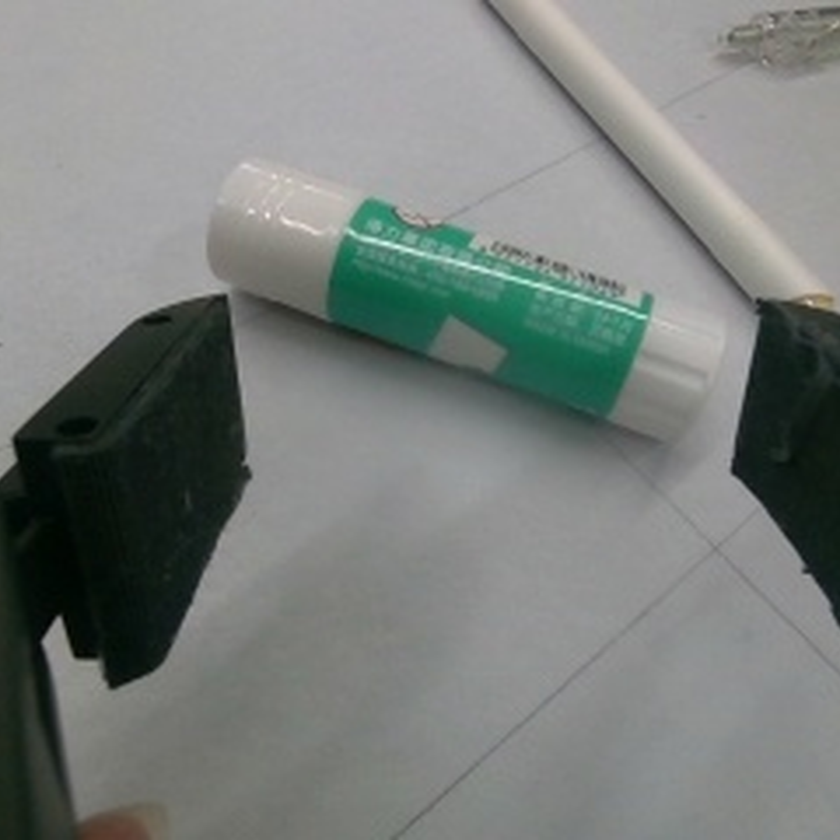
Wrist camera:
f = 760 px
<question>I need the width of the glue stick. Give it in mm.</question>
<answer>24 mm</answer>
<question>Tell me which of the glue stick and the pen at (803, 36) is more distant from the lens.
A: the glue stick
B: the pen</question>
<answer>B</answer>
<question>What length does the glue stick have?
A: 133 mm
B: 95 mm</question>
<answer>B</answer>
